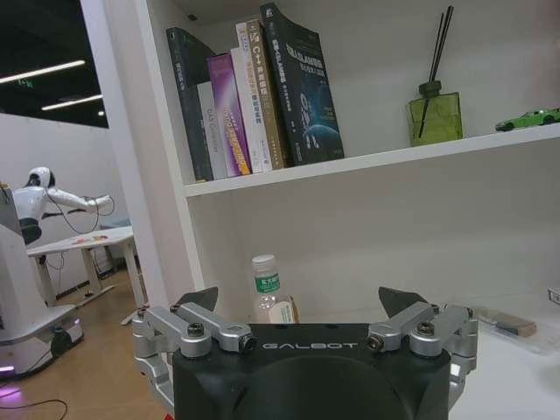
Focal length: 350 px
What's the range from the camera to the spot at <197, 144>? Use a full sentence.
The depth of the spot at <197, 144> is 0.59 m.
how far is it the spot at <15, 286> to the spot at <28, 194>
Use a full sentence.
Measured point to point, the spot at <15, 286> and the spot at <28, 194> are 0.72 m apart.
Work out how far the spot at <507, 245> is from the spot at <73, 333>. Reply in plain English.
Straight-line distance, the spot at <507, 245> to the spot at <73, 333>: 3.03 m.
